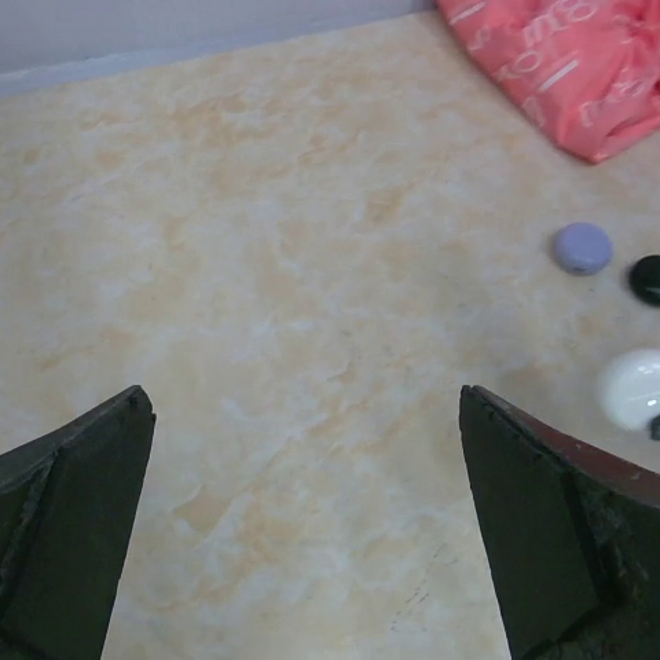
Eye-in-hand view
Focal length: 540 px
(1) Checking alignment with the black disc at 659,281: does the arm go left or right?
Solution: right
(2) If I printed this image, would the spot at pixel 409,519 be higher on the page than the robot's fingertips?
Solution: no
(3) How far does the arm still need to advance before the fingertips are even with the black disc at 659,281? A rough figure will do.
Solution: 25 centimetres
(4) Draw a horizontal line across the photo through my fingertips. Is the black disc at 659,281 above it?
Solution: yes
